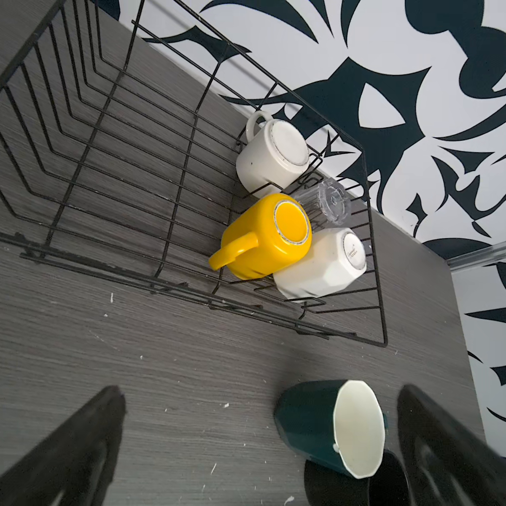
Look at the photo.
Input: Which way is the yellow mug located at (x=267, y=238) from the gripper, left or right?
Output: It's right for the yellow mug located at (x=267, y=238).
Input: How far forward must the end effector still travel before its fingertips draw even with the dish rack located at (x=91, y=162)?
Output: About 0.271 m.
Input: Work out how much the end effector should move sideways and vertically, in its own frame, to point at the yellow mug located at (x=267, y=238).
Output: You'd move 0.014 m right and 0.039 m down.
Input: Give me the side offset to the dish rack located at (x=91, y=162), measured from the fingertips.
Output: That's 0.191 m left.
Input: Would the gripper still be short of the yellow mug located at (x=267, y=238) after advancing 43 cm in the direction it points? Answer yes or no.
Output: No.
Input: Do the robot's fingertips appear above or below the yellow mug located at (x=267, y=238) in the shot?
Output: The robot's fingertips appear below the yellow mug located at (x=267, y=238) in the shot.
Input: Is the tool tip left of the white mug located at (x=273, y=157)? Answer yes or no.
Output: Yes.
